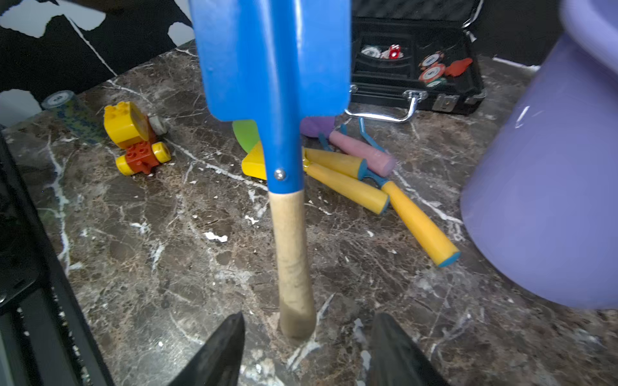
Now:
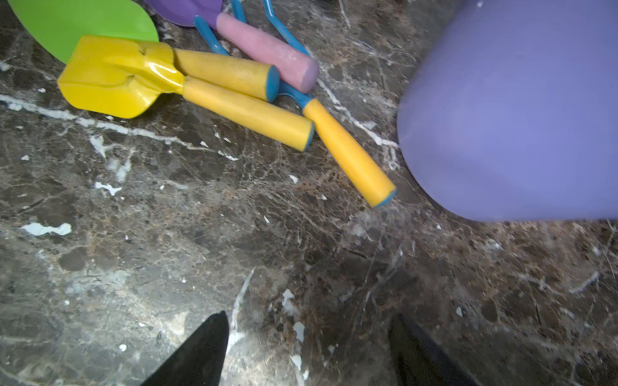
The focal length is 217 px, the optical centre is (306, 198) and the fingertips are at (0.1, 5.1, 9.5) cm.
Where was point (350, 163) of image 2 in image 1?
[418, 228]
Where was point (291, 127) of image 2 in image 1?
[372, 197]
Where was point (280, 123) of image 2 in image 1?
[365, 193]
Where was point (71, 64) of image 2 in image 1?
[250, 153]
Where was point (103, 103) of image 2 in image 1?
[260, 173]
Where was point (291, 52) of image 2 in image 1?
[377, 151]
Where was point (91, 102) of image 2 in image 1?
[254, 172]
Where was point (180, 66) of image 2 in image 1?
[307, 156]
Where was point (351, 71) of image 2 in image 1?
[419, 166]
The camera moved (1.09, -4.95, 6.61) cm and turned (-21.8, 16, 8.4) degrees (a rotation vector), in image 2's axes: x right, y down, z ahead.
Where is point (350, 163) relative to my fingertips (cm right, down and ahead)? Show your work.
Match in image 1: (418, 228)
Lens distortion: small, but non-square pixels can throw off triangulation
Estimated depth ≈ 17.9 cm
Right of the camera ≈ 3.7 cm
Down from the camera ≈ -2.7 cm
From the fingertips = (right, down, depth) − fingertips = (3.7, -2.7, 17.9) − (0.1, 5.1, 9.5) = (3.6, -7.8, 8.4) cm
Between the fingers? no
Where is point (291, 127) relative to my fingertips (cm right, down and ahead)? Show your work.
Match in image 1: (372, 197)
Lens distortion: small, but non-square pixels can throw off triangulation
Estimated depth ≈ 17.1 cm
Right of the camera ≈ -1.2 cm
Down from the camera ≈ -5.2 cm
From the fingertips = (right, down, depth) − fingertips = (-1.2, -5.2, 17.1) − (0.1, 5.1, 9.5) = (-1.3, -10.3, 7.6) cm
Between the fingers? no
